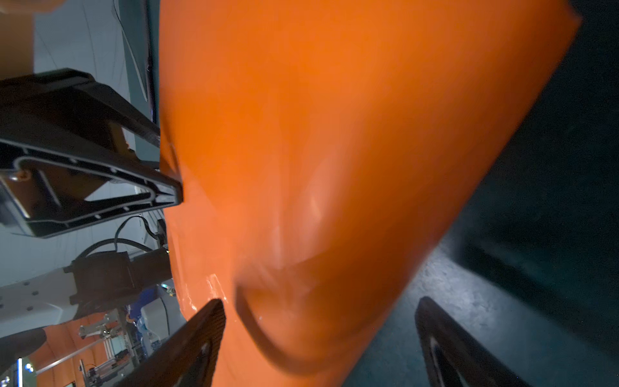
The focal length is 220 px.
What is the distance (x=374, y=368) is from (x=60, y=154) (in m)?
0.225

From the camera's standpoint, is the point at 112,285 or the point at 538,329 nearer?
the point at 538,329

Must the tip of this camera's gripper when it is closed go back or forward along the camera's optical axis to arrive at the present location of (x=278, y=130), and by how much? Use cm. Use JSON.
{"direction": "back", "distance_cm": 3.2}

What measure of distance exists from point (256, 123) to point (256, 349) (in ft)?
0.316

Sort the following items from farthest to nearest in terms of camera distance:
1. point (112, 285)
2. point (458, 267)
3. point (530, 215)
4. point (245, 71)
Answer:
1. point (112, 285)
2. point (458, 267)
3. point (530, 215)
4. point (245, 71)

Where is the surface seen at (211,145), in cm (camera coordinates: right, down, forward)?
(-4.2, -1.8, 9.2)

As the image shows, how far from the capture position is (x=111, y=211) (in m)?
0.147

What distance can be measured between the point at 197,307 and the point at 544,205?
0.607ft

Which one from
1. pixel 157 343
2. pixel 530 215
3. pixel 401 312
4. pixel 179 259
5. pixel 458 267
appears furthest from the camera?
pixel 157 343

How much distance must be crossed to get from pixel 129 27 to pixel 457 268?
612mm

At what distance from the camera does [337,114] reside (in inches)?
2.08

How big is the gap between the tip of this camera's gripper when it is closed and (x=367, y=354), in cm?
9.3

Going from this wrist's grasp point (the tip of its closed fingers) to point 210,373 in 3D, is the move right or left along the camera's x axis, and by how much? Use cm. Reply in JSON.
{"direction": "left", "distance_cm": 4.2}

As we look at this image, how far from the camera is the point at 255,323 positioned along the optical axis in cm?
10.0

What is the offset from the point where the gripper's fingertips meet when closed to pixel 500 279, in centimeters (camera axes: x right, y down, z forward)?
(8.6, -1.3, 0.4)

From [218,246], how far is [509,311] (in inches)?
5.54

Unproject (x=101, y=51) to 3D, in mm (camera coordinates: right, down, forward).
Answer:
(-452, -278, 464)

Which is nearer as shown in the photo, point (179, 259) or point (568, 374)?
point (568, 374)

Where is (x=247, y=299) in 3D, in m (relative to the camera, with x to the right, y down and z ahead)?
(-0.030, 0.047, 0.101)

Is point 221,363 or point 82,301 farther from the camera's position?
point 82,301

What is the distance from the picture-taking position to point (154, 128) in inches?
6.06

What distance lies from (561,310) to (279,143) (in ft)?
0.417

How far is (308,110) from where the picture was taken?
0.056 meters

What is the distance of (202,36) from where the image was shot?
0.083 m

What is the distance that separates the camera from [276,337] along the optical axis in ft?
0.303

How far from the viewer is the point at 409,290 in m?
0.128

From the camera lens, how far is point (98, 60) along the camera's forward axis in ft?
1.542
